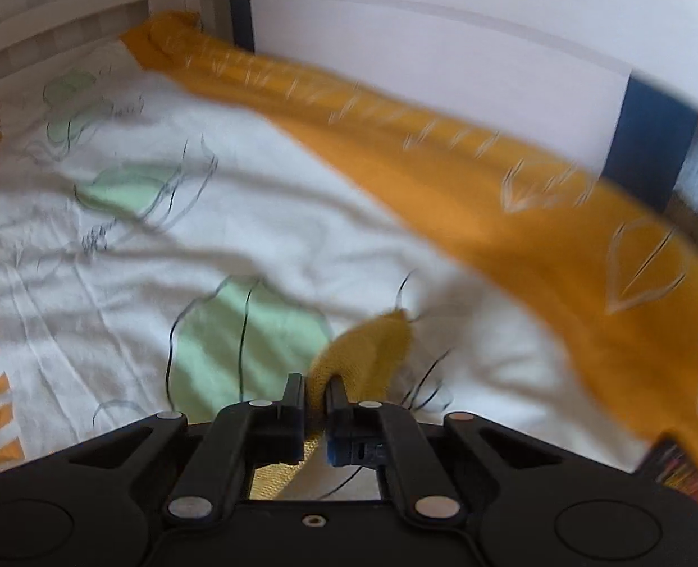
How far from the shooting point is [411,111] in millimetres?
423

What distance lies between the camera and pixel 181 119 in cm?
43.7

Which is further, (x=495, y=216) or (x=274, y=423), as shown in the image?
(x=495, y=216)

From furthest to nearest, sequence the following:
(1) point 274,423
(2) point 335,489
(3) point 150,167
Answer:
(3) point 150,167
(2) point 335,489
(1) point 274,423

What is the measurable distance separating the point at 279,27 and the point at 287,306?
1.852 ft

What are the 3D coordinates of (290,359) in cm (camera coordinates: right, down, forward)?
(-3.5, 4.5, 24.9)

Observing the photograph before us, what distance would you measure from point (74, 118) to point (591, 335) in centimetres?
69.7

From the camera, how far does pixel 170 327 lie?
0.854 feet

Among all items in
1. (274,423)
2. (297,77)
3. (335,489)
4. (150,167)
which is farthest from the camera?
(297,77)

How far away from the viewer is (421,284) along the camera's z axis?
0.909ft

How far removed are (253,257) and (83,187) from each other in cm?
24.4

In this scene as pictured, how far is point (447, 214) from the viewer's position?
0.998ft

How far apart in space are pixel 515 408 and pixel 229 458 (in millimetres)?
178

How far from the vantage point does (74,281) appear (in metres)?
0.288

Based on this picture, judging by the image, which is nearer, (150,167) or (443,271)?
(443,271)

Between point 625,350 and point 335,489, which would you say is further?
point 625,350

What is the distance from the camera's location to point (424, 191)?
0.316 meters

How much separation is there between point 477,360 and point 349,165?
0.658ft

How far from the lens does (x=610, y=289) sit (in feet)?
0.813

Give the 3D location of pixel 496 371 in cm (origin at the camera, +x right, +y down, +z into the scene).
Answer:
(8.4, 4.9, 22.4)

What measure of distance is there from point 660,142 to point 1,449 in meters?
0.565

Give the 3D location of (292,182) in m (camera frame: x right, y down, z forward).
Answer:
(-0.049, -0.088, 0.356)

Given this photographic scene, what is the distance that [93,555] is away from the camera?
0.039 metres
